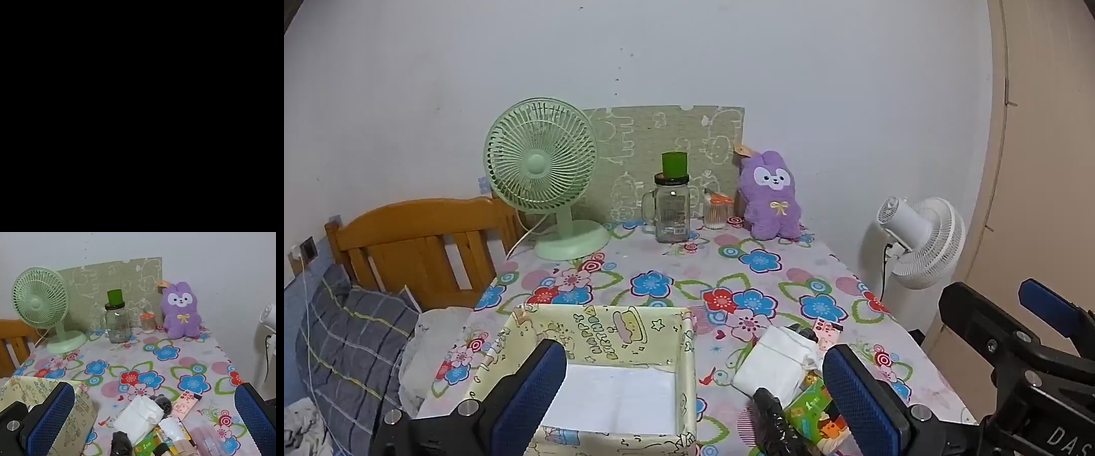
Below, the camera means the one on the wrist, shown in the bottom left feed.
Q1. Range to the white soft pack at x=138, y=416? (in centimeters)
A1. 32.9 cm

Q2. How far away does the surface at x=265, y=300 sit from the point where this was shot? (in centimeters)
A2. 73.8 cm

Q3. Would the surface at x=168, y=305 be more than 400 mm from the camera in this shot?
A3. Yes

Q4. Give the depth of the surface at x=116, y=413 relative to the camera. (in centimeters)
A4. 39.8 cm

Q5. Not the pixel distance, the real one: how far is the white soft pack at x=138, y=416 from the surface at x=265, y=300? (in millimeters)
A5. 790 mm

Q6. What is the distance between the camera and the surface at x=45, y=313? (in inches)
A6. 22.6 in

